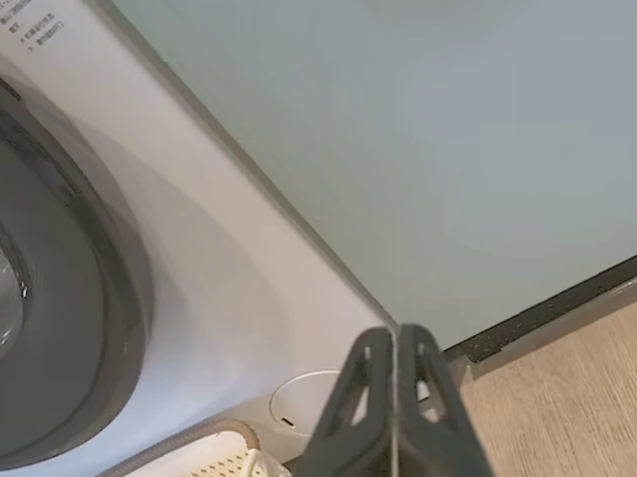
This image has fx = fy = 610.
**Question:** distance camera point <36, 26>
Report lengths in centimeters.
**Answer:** 37.0 cm

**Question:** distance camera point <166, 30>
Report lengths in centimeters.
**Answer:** 37.4 cm

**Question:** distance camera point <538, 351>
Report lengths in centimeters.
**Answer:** 58.7 cm

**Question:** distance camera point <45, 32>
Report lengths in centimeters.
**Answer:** 37.3 cm

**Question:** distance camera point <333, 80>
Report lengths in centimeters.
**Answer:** 39.5 cm

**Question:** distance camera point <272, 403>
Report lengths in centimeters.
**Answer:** 59.5 cm

